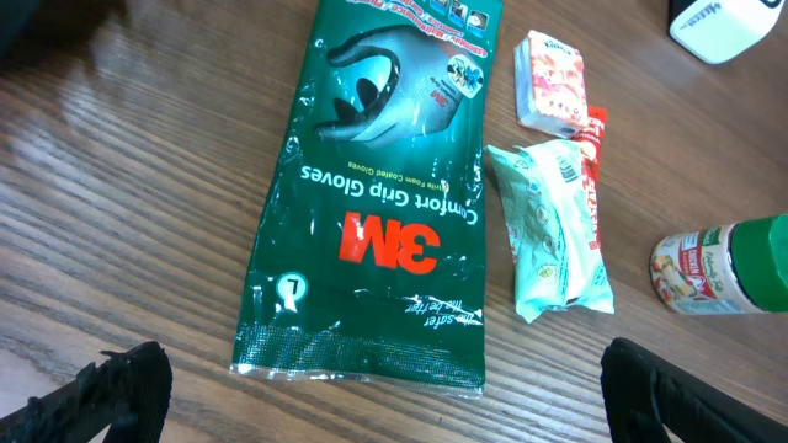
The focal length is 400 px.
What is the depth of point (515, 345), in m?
0.263
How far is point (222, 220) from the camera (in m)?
0.214
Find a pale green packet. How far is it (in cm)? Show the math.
Location: (562, 275)
Opposite edges: (536, 145), (565, 309)
Span in pixels = √((565 - 536)² + (309 - 145)²) = 167 px
Real span ≈ 11.2 cm
Distance from the camera = focal length × real span / span in pixels = 400 × 11.2 / 167 = 26.8 cm
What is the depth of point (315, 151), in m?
0.229
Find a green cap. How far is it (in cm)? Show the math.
Location: (759, 250)
Opposite edges: (759, 219), (759, 307)
Span in pixels = 307 - 219 = 88 px
Real span ≈ 5.8 cm
Distance from the camera = focal length × real span / span in pixels = 400 × 5.8 / 88 = 26.4 cm
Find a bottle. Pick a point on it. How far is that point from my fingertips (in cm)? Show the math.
Where the fingertips would meet: pixel (390, 363), depth ≈ 9.5 cm
Bottle: pixel (718, 265), depth ≈ 27.8 cm
Ahead = object depth - fingertip depth = 27.8 - 9.5 = 18.3 cm
Right of the fingertips ≈ 22.9 cm
Down from the fingertips ≈ -0.4 cm
Distance = √(ahead² + right² + down²) = √(18.3² + 22.9² + (-0.4)²) = 29.3 cm
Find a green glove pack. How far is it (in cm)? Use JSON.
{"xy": [362, 303], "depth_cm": 21.7}
